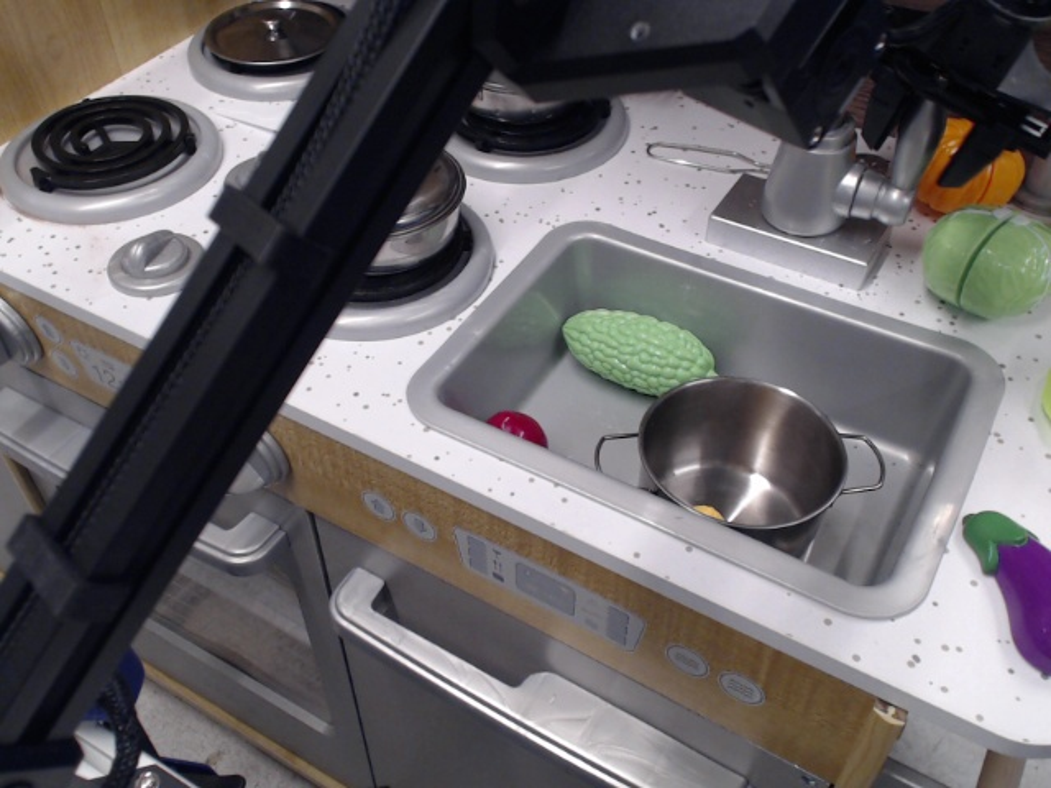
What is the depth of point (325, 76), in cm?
18.1
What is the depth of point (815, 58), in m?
0.19
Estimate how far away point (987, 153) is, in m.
0.47
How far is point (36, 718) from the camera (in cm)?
19.0
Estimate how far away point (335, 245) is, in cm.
18.2
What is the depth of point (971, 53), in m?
0.44
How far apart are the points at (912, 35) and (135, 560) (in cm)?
41.8
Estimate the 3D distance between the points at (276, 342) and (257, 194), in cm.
2.7
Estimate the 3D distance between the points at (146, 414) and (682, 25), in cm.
11.8
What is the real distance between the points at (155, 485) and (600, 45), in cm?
11.2
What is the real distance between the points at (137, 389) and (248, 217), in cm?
3.9
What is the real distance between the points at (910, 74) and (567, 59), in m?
0.35
